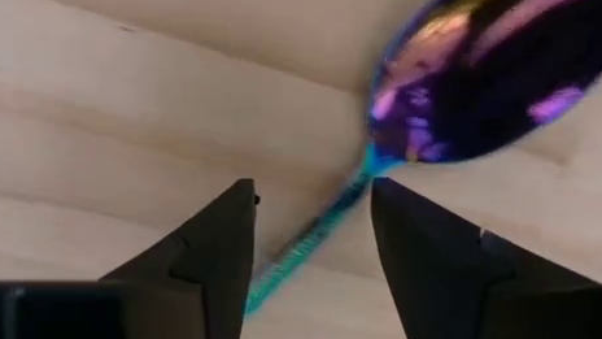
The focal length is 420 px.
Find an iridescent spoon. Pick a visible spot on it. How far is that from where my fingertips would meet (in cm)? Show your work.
Where the fingertips would meet: pixel (321, 192), depth: about 10.9 cm
Iridescent spoon: pixel (513, 47), depth: about 9.7 cm
Forward = object depth - fingertip depth = 9.7 - 10.9 = -1.2 cm
Right of the fingertips: about 4.4 cm
Down from the fingertips: about -3.6 cm
Total distance = sqrt(forward^2 + right^2 + down^2) = sqrt((-1.2)^2 + 4.4^2 + (-3.6)^2) = 5.8 cm
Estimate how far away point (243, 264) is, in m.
0.08
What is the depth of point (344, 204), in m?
0.13
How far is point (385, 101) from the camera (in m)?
0.11
